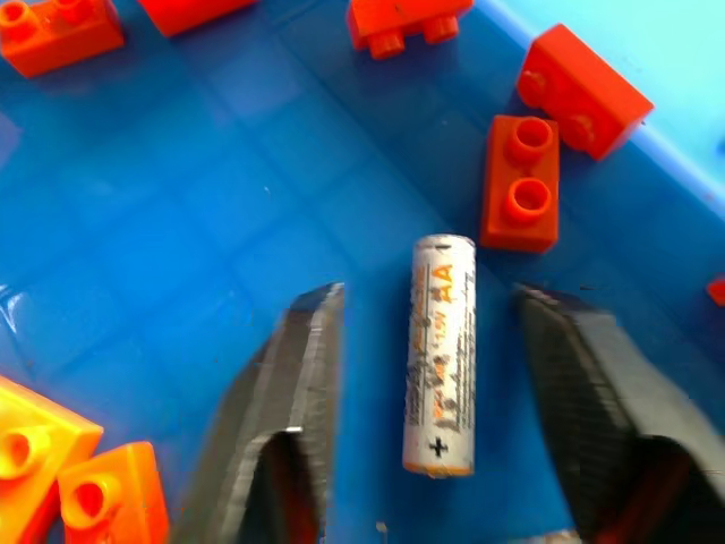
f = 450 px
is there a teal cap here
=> No.
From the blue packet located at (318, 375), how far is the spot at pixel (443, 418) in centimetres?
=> Not in the image.
